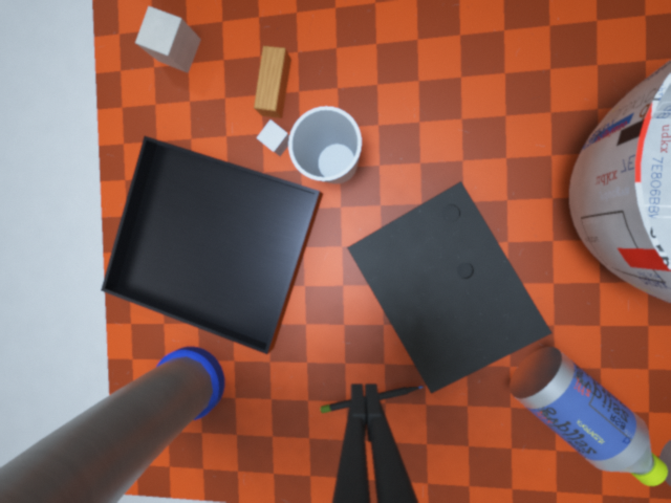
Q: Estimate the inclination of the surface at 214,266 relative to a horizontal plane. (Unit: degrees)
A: 0
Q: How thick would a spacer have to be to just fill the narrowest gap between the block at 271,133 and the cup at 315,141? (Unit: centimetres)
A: 3.4
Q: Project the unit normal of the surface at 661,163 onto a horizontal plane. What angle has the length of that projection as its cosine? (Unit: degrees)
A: 90
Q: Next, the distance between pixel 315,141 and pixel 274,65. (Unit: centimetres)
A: 10.4
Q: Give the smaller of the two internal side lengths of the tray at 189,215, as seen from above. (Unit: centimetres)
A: 19.4
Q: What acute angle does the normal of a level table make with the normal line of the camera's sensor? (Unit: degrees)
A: 8
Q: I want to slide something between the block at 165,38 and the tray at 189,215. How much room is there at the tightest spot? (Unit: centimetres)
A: 9.4
